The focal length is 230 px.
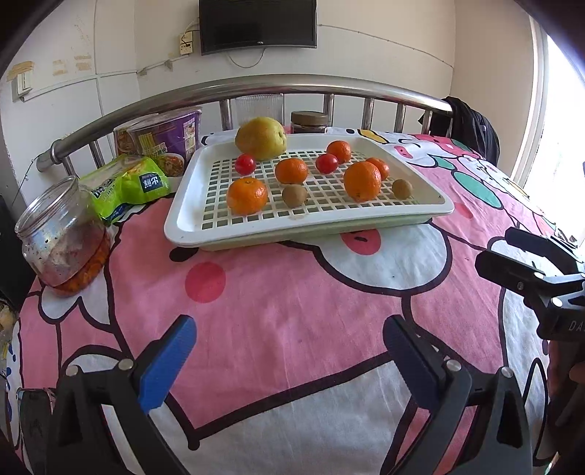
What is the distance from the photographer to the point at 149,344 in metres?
0.077

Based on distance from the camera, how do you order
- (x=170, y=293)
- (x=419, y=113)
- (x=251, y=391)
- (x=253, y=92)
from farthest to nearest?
(x=419, y=113)
(x=253, y=92)
(x=170, y=293)
(x=251, y=391)

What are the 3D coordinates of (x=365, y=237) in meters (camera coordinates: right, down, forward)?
(0.078, -0.015, 0.220)

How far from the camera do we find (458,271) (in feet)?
0.610

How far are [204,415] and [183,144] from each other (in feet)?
1.118

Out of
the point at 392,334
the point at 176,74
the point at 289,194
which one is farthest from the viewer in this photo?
the point at 176,74

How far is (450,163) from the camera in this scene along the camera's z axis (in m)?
0.418

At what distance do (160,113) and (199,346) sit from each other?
577 mm

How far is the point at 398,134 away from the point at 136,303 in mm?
716

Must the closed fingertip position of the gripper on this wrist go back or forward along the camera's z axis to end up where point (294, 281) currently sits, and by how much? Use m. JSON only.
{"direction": "forward", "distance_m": 0.051}

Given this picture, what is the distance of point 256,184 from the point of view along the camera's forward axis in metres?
0.210

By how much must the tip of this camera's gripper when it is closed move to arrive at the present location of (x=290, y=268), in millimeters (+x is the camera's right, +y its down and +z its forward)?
(1, -21, 61)

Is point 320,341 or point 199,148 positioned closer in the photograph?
point 320,341

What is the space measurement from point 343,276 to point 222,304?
0.331ft

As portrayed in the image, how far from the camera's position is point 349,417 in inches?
4.14

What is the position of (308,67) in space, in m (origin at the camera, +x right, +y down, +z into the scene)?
(0.131, -1.280, 1.166)

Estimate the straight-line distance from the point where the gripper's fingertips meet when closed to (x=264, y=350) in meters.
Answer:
0.036

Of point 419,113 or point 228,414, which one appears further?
point 419,113

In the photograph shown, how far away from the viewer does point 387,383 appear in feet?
0.393

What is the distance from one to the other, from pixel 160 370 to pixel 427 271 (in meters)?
0.221

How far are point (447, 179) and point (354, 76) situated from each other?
1479mm

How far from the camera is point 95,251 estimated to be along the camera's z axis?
172 mm

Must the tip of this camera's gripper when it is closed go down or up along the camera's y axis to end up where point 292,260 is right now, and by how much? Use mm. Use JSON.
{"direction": "up", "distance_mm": 27}

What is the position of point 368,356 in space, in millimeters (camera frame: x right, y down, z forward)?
(54, 71, 135)

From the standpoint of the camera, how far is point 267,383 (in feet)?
0.402

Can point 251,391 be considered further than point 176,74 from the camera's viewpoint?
No

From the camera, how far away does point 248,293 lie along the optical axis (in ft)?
0.565
